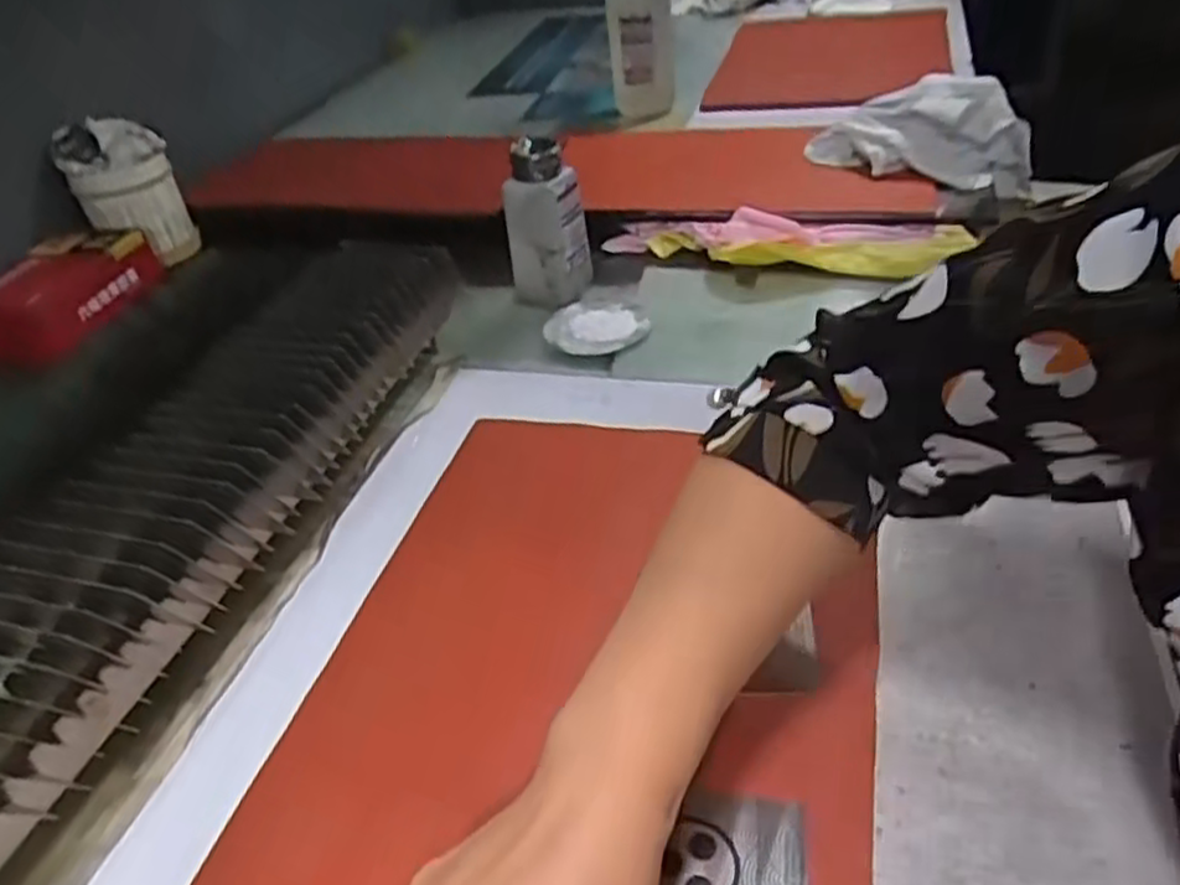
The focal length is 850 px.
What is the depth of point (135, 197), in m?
0.820
